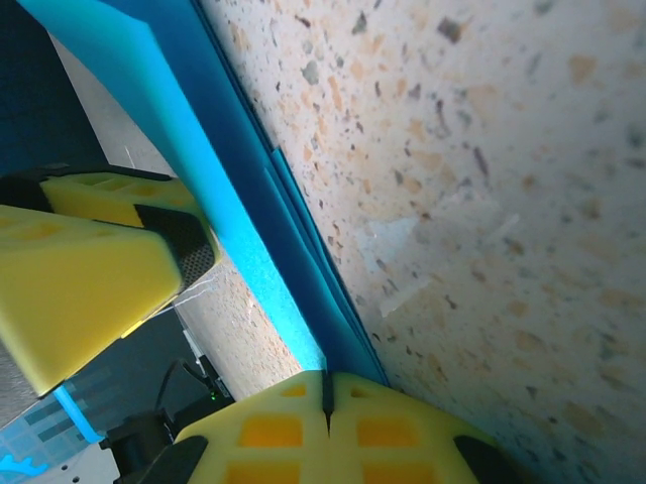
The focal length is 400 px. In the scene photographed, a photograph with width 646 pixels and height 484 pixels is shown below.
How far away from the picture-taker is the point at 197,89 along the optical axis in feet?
0.268

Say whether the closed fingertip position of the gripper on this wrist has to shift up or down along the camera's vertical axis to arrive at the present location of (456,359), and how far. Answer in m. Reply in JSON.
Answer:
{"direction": "up", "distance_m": 0.017}

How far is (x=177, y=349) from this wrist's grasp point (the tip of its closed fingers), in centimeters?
73.3

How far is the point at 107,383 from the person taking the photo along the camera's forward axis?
0.698 m

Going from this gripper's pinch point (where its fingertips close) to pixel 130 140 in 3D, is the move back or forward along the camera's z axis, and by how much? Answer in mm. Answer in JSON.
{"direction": "forward", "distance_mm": 185}

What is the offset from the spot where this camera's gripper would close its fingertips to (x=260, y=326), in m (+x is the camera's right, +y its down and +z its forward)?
(-0.029, 0.000, 0.078)

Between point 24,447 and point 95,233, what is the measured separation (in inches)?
30.30

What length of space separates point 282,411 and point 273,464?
0.014 meters

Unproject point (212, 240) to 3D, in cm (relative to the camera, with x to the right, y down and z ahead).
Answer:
(-3.0, -0.2, 10.7)

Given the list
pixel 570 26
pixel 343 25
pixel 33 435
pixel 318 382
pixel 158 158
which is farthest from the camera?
pixel 33 435

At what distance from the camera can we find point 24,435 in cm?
63.3

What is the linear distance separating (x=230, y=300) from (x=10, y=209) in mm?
118

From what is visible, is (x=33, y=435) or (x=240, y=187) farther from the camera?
(x=33, y=435)

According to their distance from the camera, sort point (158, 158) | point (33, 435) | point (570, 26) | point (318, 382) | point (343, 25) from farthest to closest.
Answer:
point (33, 435), point (158, 158), point (318, 382), point (343, 25), point (570, 26)

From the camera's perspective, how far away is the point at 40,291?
8.3cm

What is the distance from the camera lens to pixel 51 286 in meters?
0.084

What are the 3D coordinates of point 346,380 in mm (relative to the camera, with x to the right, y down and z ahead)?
(5, 28, 83)

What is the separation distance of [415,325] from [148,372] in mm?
775

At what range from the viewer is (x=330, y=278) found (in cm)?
8.5

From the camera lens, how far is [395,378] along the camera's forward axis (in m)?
0.082

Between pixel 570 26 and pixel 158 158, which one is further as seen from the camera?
pixel 158 158

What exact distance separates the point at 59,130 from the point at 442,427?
68.5cm

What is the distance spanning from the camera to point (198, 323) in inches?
17.21

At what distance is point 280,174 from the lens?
84mm

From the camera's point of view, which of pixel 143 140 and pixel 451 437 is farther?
pixel 143 140

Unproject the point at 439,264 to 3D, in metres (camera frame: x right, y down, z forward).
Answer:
(0.016, 0.003, 0.055)
